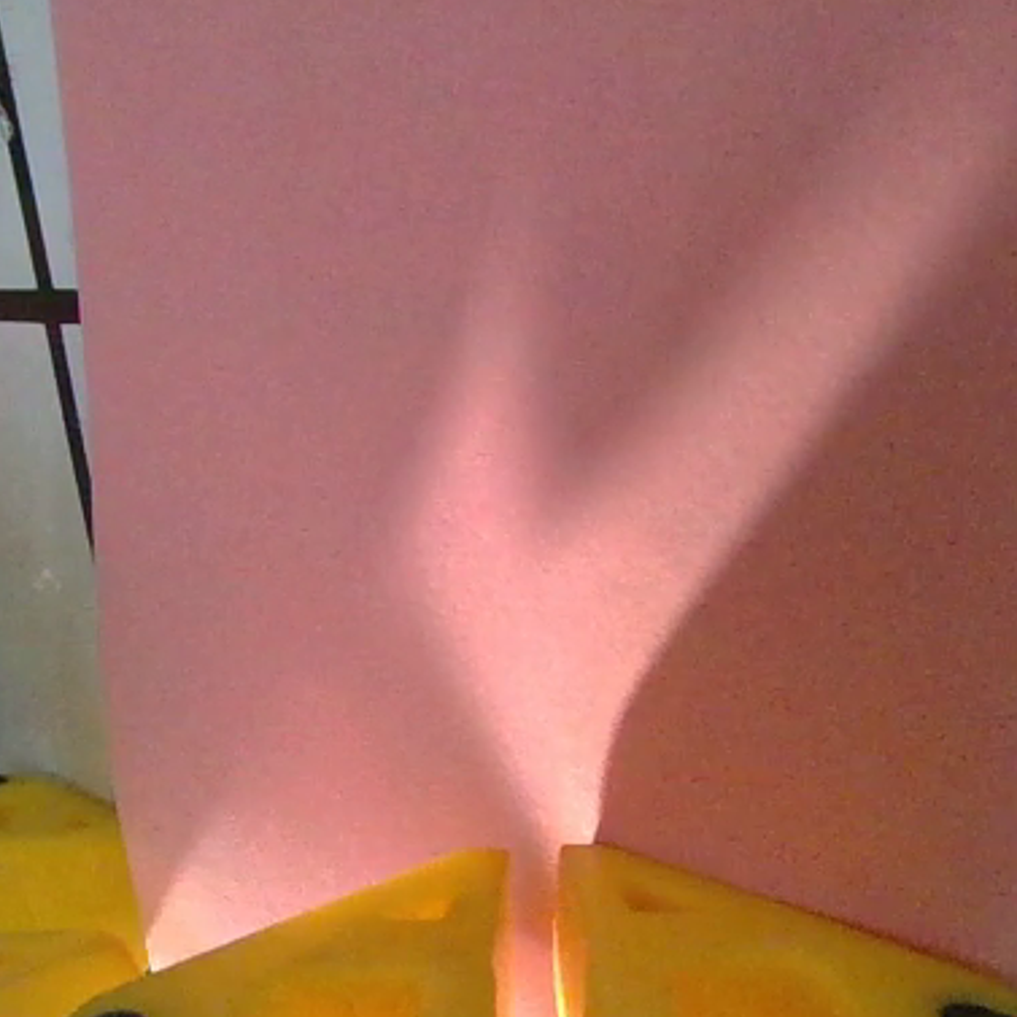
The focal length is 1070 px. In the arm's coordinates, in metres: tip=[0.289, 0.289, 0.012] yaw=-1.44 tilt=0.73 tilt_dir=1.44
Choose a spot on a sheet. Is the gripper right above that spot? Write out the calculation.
Sheet: pixel (570, 335)
Going straight down, the gripper lands at: (550, 891)
Offset right in the picture ≈ 0.004 m
Offset up in the picture ≈ 0.049 m
Picture right, in the arm's axes = (cos(yaw), sin(yaw)) = (cos(-1.44), sin(-1.44)) = (0.130, -0.991)
Picture up, in the arm's axes = (-sin(yaw), cos(yaw)) = (0.991, 0.130)
Move = offset right × picture right + offset up × picture up = 0.004 × (0.130, -0.991) + 0.049 × (0.991, 0.130) = (0.049, 0.002) m
New position = tip + move = (0.289, 0.289) + (0.049, 0.002) = (0.338, 0.291) m
Length of the move = √(0.049² + 0.002²) = 0.049 m
Lined up (within 0.02 m)? 0.049 ≥ 0.02, so no
